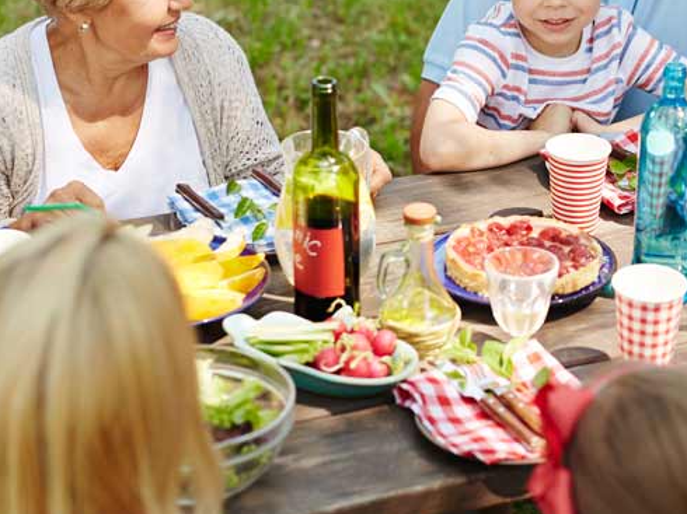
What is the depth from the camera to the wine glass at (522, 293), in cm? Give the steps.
Edge pixels: (522, 246), (522, 341)
True size parallel to the image plane ≈ 15.9 cm
Size in pixels = 341 − 246 = 95 px
Focal length ≈ 1370 px
Depth = focal length × true size ÷ size in pixels = 1370 × 15.9 ÷ 95 = 229.3 cm
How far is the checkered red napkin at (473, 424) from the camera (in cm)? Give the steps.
Edge pixels: (413, 417), (578, 379)
True size parallel to the image plane ≈ 26.3 cm
Size in pixels = √((578 − 413)² + (417 − 379)²) = 169 px
Depth = focal length × true size ÷ size in pixels = 1370 × 26.3 ÷ 169 = 213.2 cm
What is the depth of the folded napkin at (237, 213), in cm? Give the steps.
Edge pixels: (169, 197), (274, 234)
True size parallel to the image plane ≈ 22.8 cm
Size in pixels = √((274 − 169)² + (234 − 197)²) = 111 px
Depth = focal length × true size ÷ size in pixels = 1370 × 22.8 ÷ 111 = 281.4 cm
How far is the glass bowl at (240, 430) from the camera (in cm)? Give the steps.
Edge pixels: (217, 344), (232, 497)
True size parallel to the image plane ≈ 22.6 cm
Size in pixels = √((232 − 217)² + (497 − 344)²) = 154 px
Depth = focal length × true size ÷ size in pixels = 1370 × 22.6 ÷ 154 = 201.1 cm
